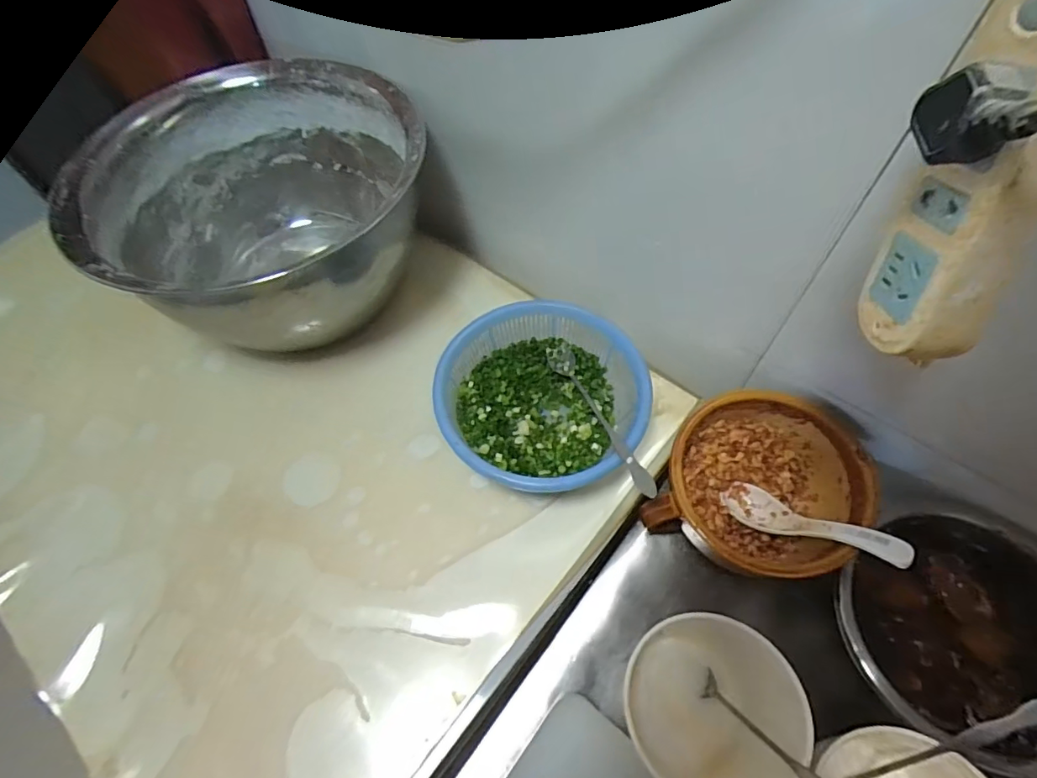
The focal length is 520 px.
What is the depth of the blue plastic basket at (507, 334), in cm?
47.2
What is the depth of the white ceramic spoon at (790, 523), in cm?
41.5
